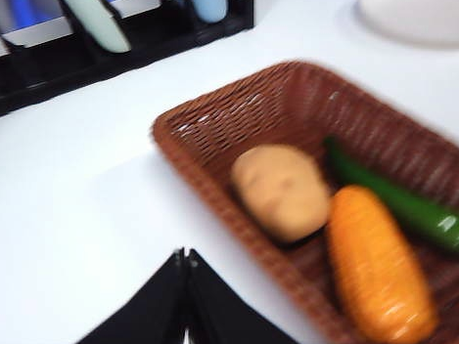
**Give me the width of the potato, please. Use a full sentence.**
From the image, the width of the potato is estimated at 6.5 cm.

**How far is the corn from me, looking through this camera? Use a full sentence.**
The corn lies at roughly 27.6 cm from the camera.

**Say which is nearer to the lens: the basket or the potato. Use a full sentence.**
Of the basket and the potato, the lower depth value goes to the potato.

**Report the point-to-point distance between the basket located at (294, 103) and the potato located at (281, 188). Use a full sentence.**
The vector from the basket located at (294, 103) to the potato located at (281, 188) has a length of 16.1 cm.

